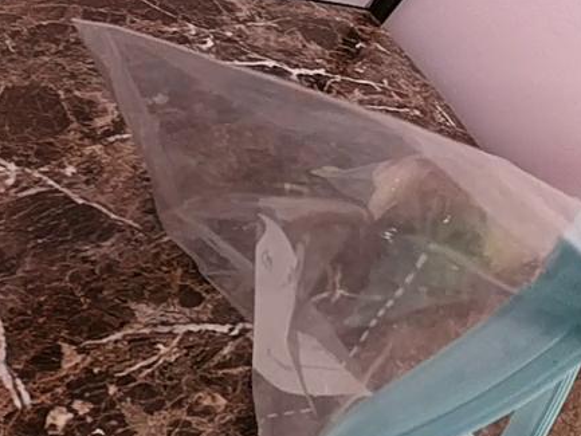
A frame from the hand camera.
Report the point-to-point distance between the spot at 451,39 and the spot at 570,160. Use inches. 10.5
From where this photo was taken, how far away is the spot at 91,106, in inches? 12.6
What is the distance between the camera and the spot at 26,14, in inches? 13.2
Please report the distance between the lens and the spot at 451,39. Use inches. 26.7
Depth reading at the spot at 568,140, in inches? 22.9
In this picture, how far from the camera is the spot at 570,160, in inches? 23.0
